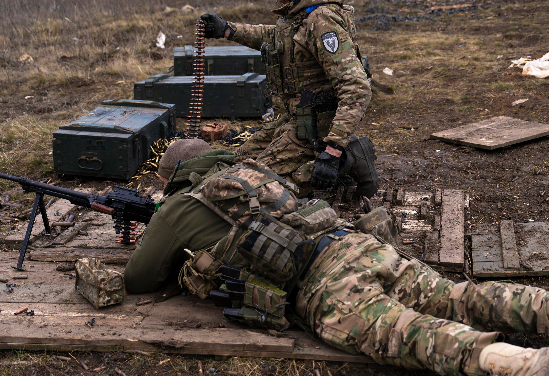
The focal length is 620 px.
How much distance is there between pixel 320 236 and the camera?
12.1 feet

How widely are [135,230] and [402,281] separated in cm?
256

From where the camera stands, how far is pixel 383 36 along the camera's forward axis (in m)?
13.5

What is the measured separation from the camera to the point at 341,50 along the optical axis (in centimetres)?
481

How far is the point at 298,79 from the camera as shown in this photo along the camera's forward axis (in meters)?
5.20

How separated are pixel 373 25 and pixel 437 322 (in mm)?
12488

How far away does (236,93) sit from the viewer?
8.82 meters

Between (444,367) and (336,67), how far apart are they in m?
2.58

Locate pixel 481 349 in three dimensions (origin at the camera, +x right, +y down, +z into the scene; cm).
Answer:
(98, 77, 291)

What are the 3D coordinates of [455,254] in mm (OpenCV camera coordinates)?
(1373, 507, 4661)

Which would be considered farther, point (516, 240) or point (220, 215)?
point (516, 240)

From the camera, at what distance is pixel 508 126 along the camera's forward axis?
7.58 metres

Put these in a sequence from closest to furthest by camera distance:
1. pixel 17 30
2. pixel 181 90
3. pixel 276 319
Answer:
pixel 276 319
pixel 181 90
pixel 17 30

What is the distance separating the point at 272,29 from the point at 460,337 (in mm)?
3677

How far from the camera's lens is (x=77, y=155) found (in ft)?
22.8

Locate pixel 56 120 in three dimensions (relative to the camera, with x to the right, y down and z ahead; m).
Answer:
(-3.20, -1.00, 9.08)

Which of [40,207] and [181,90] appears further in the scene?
[181,90]

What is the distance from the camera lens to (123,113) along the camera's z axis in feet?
25.0

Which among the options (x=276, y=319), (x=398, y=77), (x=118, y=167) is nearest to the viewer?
(x=276, y=319)

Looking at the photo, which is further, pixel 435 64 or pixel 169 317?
pixel 435 64

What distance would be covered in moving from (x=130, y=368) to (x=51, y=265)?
160cm

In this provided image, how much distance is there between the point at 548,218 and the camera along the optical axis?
17.5ft

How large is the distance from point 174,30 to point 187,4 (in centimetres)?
264
